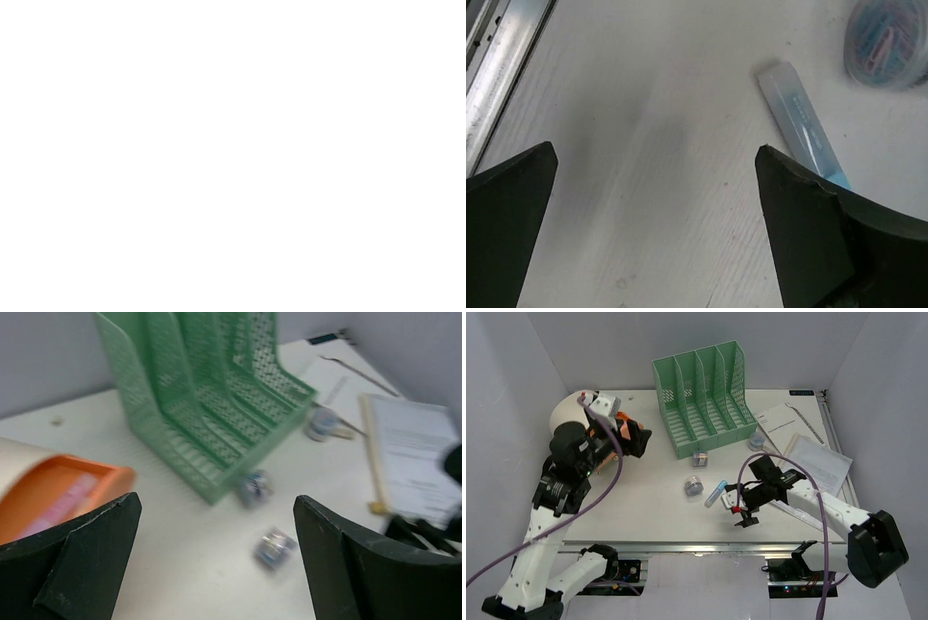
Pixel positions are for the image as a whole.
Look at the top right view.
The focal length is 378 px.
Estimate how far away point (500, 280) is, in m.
0.105
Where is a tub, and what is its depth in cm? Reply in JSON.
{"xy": [900, 40], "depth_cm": 20.1}
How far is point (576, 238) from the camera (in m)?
0.214
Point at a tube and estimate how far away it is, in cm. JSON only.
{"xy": [799, 125], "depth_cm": 22.6}
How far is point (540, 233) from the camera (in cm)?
21.0
